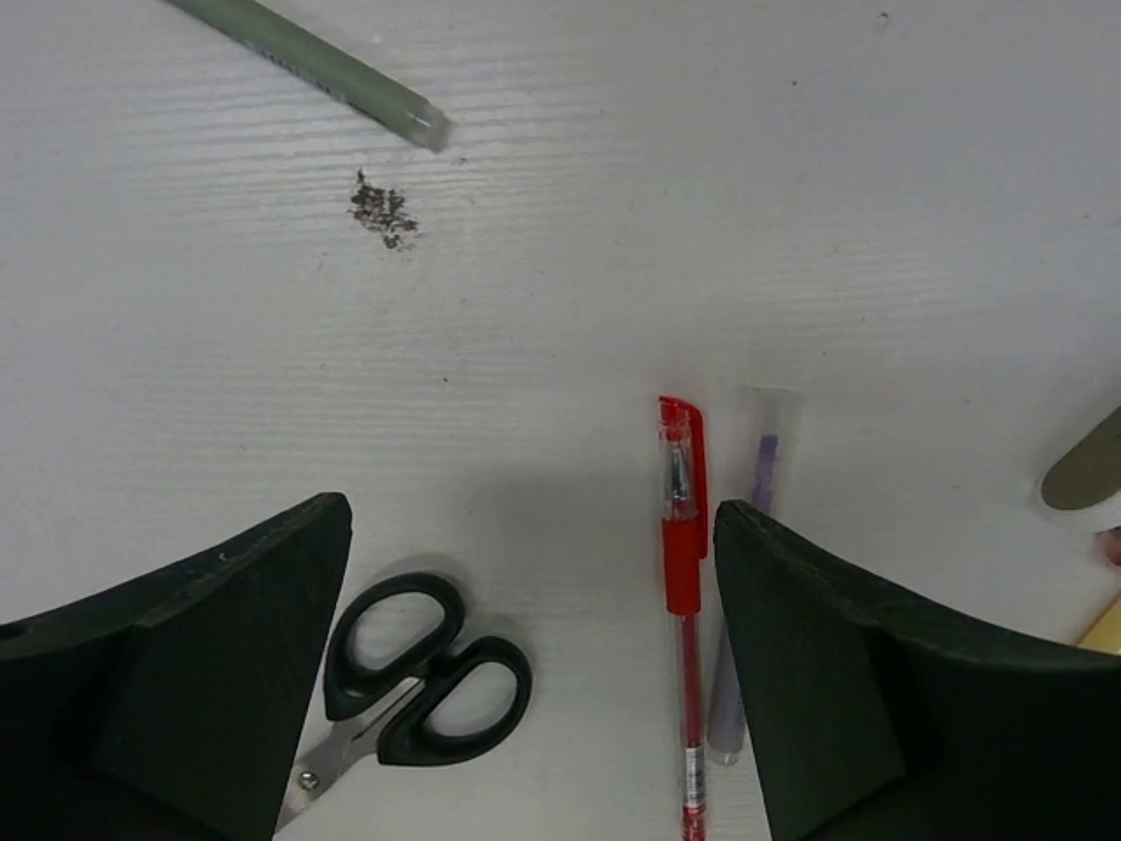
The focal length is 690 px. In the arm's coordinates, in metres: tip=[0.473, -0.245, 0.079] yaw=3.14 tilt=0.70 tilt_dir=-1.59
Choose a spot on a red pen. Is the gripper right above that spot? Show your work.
Red pen: at (683, 428)
Spot straight below the gripper: (533, 455)
Offset right in the picture: about 0.042 m
Offset up in the picture: about 0.009 m
Picture right, in the arm's axes = (cos(yaw), sin(yaw)) = (cos(3.14), sin(3.14)) = (-1.000, 0.002)
Picture up, in the arm's axes = (-sin(yaw), cos(yaw)) = (-0.002, -1.000)
Move = offset right * picture right + offset up * picture up = 0.042 * (-1.000, 0.002) + 0.009 * (-0.002, -1.000) = (-0.042, -0.009) m
Target = tip + move = (0.473, -0.245) + (-0.042, -0.009) = (0.431, -0.254) m
Length of the move = sqrt((-0.042)^2 + (-0.009)^2) = 0.043 m
Lined up (within 0.02 m)? 0.043 >= 0.02, so no
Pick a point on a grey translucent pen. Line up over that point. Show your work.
Grey translucent pen: at (356, 88)
Spot straight below the gripper: (533, 455)
Offset right in the picture: about -0.046 m
Offset up in the picture: about 0.099 m
Picture right, in the arm's axes = (cos(yaw), sin(yaw)) = (cos(3.14), sin(3.14)) = (-1.000, 0.002)
Picture up, in the arm's axes = (-sin(yaw), cos(yaw)) = (-0.002, -1.000)
Move = offset right * picture right + offset up * picture up = -0.046 * (-1.000, 0.002) + 0.099 * (-0.002, -1.000) = (0.046, -0.099) m
Target = tip + move = (0.473, -0.245) + (0.046, -0.099) = (0.519, -0.344) m
Length of the move = sqrt(0.046^2 + (-0.099)^2) = 0.109 m
Lined up to begin with (within 0.02 m)? 0.109 >= 0.02, so no
